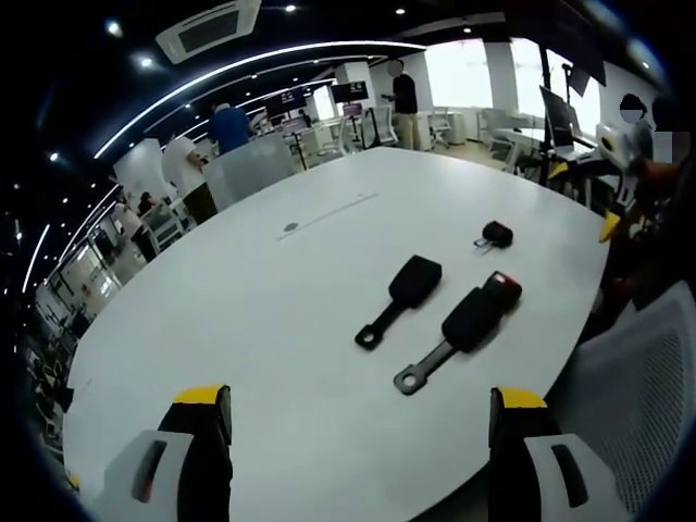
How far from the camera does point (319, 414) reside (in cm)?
22.1

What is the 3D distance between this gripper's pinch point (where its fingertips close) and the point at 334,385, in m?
0.149

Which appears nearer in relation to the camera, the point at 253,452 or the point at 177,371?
the point at 253,452

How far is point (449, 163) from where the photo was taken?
2.336 feet

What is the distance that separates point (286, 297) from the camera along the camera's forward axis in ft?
1.218

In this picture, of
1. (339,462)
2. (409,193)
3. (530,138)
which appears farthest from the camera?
(530,138)

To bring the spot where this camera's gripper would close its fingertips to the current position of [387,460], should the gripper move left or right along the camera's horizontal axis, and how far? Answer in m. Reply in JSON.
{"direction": "right", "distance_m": 0.025}

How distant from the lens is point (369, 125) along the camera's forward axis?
2292 mm

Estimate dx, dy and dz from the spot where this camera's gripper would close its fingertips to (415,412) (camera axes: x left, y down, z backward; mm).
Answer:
(-55, 79, -88)

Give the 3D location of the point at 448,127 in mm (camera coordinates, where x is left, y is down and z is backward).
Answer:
(-1689, -2844, -3408)

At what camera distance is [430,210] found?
18.88 inches

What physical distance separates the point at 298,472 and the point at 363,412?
0.333ft

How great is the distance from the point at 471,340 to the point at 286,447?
237mm

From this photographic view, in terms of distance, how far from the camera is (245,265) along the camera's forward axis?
0.477m

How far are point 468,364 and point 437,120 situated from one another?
4.583 m

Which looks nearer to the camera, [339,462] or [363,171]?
[339,462]

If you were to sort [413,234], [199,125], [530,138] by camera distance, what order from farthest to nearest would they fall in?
[199,125] → [530,138] → [413,234]

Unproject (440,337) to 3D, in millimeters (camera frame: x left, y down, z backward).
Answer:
(-100, 71, -261)

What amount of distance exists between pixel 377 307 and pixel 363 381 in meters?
0.109

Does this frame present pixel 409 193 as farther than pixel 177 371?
Yes

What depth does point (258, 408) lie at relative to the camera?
0.771 feet

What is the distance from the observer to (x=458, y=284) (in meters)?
0.314

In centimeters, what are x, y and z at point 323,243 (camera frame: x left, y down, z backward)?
(7.2, -7.4, -46.8)

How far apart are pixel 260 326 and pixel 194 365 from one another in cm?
14.8

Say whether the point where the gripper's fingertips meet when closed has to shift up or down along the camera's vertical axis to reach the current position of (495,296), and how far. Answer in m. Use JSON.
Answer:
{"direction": "up", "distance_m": 0.036}

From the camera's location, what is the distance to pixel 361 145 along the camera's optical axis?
2.713m

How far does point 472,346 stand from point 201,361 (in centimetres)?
40.1
